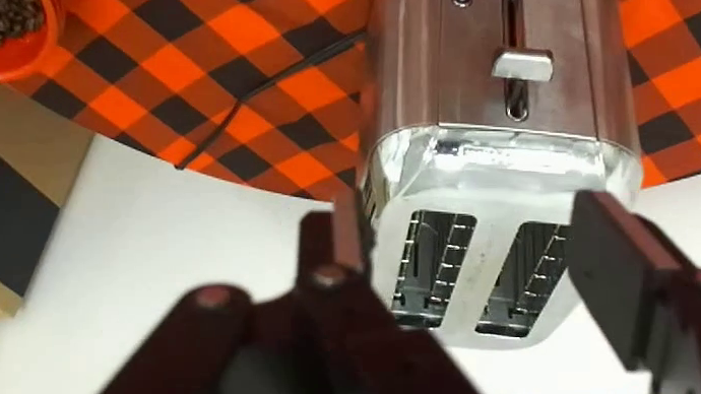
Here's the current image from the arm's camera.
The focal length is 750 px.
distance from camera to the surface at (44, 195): 106 cm
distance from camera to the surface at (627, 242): 14 cm
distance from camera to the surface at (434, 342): 10 cm
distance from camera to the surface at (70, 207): 108 cm
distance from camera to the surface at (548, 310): 48 cm
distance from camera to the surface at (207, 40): 57 cm
